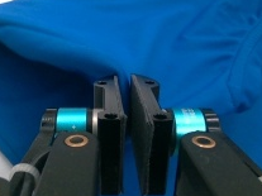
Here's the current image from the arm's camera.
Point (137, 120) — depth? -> 9.9 centimetres
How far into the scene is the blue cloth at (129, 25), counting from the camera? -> 18.4 centimetres
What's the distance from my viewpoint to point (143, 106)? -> 9.2 centimetres
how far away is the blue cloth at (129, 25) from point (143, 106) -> 10.5 centimetres
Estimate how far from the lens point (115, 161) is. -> 8.7 centimetres
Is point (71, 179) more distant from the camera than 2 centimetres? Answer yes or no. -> yes
